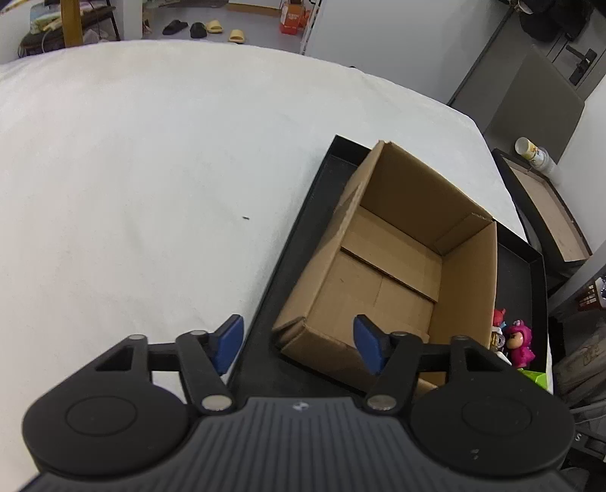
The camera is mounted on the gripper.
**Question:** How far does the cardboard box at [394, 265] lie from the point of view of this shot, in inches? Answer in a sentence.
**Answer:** Looking through the camera, the cardboard box at [394, 265] is about 11.3 in away.

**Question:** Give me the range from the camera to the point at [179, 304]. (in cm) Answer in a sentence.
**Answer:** In camera coordinates, the point at [179, 304] has a depth of 22.2 cm.

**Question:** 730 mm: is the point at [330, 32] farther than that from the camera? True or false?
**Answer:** true

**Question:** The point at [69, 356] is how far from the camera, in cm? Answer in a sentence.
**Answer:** The depth of the point at [69, 356] is 17.1 cm.

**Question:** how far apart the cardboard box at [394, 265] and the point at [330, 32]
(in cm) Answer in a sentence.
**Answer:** The vector from the cardboard box at [394, 265] to the point at [330, 32] has a length of 144.9 cm.

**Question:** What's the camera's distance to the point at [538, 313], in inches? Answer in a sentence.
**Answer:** The depth of the point at [538, 313] is 12.1 in.

